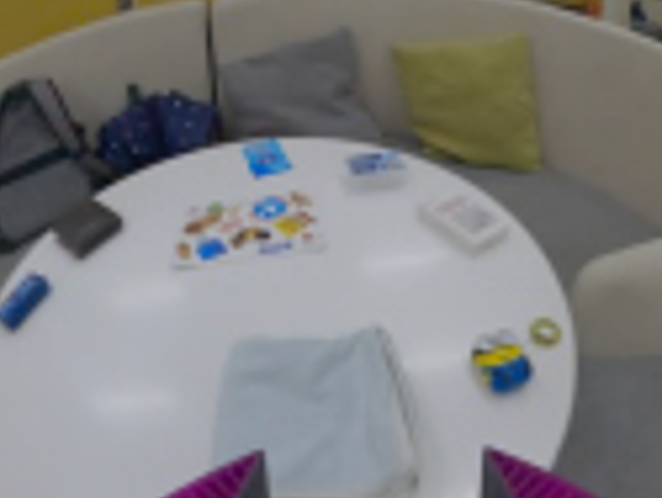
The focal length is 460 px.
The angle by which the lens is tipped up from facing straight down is 50 degrees.
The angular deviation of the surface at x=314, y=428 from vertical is 88 degrees.
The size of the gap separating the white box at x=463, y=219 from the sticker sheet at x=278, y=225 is 13.8 cm.
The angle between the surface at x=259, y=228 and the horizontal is 2 degrees.
